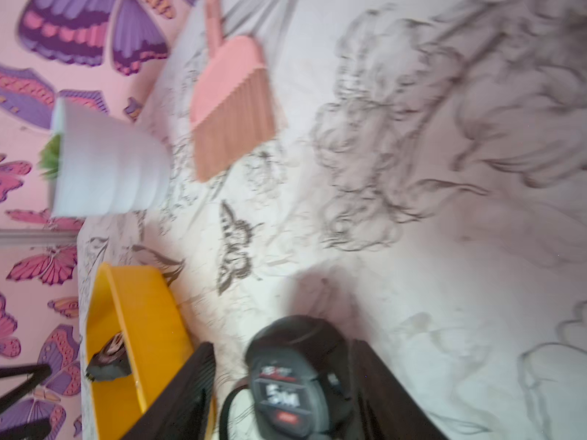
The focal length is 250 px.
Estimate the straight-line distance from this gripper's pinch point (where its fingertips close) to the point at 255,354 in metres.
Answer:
0.065

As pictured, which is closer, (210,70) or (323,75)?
(323,75)

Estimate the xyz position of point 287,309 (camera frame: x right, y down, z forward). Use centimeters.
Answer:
(-0.5, 6.4, 19.3)

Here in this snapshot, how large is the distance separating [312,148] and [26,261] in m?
0.969

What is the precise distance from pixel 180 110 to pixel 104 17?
0.158 metres

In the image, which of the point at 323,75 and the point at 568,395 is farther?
the point at 323,75

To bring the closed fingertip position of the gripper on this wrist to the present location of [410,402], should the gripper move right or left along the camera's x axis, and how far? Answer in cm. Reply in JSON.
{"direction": "right", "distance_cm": 3.5}

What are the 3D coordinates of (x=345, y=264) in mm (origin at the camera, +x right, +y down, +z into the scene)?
(33, 27, 162)

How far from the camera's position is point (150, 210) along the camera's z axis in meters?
0.373

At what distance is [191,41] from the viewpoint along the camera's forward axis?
308 millimetres

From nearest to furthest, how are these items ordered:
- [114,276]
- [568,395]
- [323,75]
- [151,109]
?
[568,395] → [323,75] → [114,276] → [151,109]

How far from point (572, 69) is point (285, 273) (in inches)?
6.95

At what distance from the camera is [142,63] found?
382mm

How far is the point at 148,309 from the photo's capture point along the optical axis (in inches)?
10.77

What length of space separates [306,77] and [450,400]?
0.668 ft

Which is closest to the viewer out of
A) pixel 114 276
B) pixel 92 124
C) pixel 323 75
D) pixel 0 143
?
pixel 323 75

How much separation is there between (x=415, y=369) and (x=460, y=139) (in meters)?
0.112

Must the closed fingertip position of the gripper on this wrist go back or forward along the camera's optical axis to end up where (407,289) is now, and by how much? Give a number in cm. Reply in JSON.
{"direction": "forward", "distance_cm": 4.3}

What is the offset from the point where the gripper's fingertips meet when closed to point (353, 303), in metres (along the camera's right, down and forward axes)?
(0.041, 0.000, 0.062)

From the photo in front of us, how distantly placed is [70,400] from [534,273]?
3.312 ft

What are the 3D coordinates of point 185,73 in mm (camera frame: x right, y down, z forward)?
(-141, -178, 314)

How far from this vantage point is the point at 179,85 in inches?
12.77

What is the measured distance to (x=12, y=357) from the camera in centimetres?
61.6

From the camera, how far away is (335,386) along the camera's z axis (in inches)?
4.99

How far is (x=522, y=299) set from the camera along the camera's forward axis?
0.110m

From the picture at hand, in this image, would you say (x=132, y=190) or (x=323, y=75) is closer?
(x=323, y=75)

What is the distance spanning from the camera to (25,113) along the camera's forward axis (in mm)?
398
